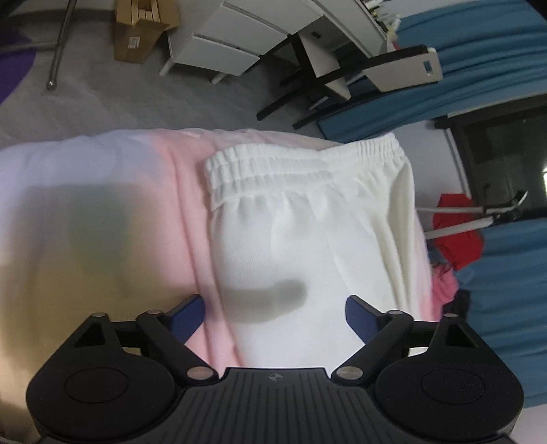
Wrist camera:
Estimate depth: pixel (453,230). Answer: Approx. 102.2 cm
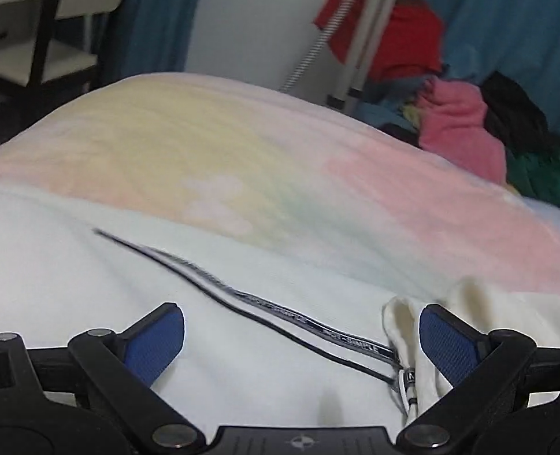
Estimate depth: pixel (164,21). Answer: Approx. 162.1 cm
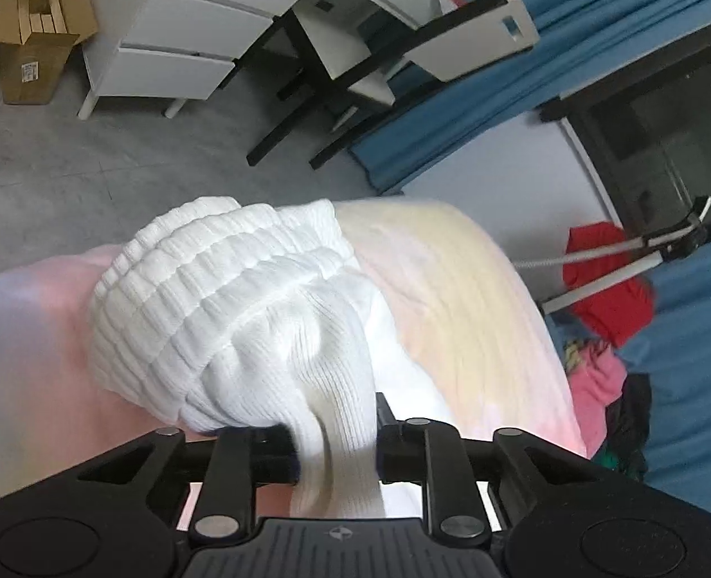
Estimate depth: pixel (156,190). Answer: Approx. 100.6 cm
